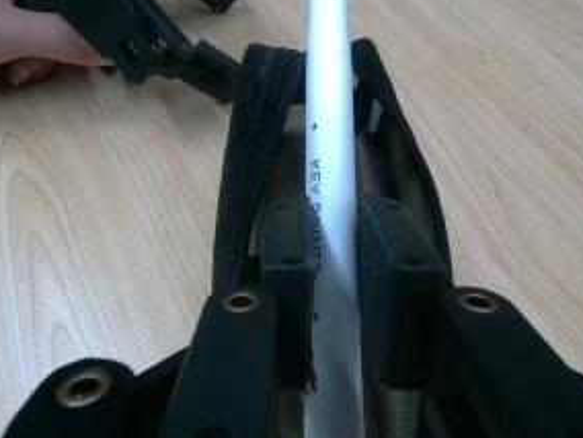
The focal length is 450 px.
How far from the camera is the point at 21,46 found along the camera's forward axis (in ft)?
0.676

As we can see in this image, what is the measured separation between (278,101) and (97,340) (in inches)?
4.90

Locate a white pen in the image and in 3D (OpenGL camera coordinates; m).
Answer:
(329, 112), at (0.010, 0.028, -0.115)

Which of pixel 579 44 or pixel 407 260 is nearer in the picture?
pixel 407 260

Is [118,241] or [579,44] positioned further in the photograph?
[579,44]

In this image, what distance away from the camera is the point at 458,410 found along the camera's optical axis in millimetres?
70

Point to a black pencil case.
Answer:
[265, 122]

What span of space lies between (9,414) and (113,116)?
15.5cm

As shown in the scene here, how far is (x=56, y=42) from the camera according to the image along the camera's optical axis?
0.677 ft

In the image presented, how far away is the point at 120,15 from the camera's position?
194 millimetres

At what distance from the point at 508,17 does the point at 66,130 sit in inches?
11.77

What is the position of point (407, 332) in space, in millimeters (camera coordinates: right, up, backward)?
(20, -20, -78)

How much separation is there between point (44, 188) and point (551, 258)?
0.837 ft

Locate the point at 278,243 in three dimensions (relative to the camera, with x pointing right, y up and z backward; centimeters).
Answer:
(-0.2, -0.5, -8.3)

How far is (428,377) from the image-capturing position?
0.263 feet

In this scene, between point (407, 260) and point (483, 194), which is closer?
point (407, 260)

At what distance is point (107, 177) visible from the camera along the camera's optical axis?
229 mm

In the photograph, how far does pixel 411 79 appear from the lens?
0.901 ft

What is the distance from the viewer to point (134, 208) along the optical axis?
0.221m
